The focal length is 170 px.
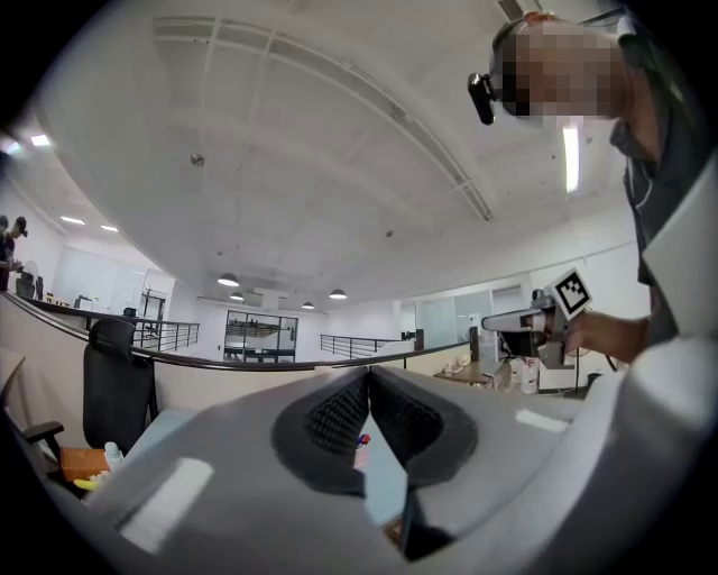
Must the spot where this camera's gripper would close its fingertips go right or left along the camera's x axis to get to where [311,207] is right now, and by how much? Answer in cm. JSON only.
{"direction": "left", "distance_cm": 105.3}

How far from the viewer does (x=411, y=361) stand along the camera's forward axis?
5.037 feet

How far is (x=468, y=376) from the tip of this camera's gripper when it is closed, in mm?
1946

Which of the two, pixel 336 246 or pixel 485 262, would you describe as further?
pixel 336 246

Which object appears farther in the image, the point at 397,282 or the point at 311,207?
the point at 397,282

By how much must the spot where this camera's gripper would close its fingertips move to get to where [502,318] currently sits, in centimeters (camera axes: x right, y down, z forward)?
(23.4, 0.4, 13.0)

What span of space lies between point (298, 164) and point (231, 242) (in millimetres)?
3257

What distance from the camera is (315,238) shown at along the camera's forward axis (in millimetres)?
4266

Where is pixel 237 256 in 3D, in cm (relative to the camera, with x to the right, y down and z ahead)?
(-406.6, -93.4, 478.0)

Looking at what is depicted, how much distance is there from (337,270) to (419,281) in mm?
2925

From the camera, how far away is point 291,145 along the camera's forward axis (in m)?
1.963

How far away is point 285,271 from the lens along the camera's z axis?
233.15 inches

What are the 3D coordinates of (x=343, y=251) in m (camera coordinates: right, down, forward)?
(-0.512, -0.991, 4.829)

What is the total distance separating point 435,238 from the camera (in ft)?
12.686

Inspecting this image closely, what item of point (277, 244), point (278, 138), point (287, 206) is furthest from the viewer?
point (277, 244)

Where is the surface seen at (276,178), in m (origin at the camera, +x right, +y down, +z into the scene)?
(-1.495, -1.888, 2.506)

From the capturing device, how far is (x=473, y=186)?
2.288 m

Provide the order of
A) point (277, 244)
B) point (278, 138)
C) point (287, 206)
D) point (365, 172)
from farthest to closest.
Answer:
1. point (277, 244)
2. point (287, 206)
3. point (365, 172)
4. point (278, 138)

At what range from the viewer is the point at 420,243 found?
4190 mm

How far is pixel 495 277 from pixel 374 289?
3.343 m

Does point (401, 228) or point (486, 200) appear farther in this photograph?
point (401, 228)

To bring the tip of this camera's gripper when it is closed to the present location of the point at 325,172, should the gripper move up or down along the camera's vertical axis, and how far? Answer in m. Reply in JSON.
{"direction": "up", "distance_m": 1.926}

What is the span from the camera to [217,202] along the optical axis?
8.946 feet

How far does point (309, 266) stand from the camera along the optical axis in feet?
18.583

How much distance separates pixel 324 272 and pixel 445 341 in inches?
189.41

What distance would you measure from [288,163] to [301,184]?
18.87 inches

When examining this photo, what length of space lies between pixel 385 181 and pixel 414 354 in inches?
106.73
